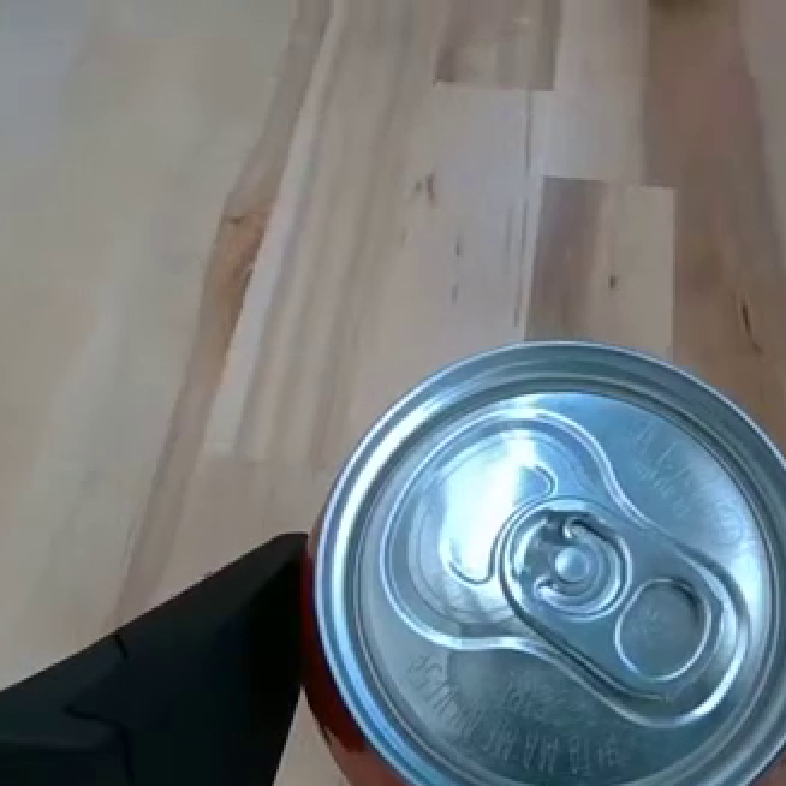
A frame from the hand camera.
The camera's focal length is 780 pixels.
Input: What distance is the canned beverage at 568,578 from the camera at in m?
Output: 0.084
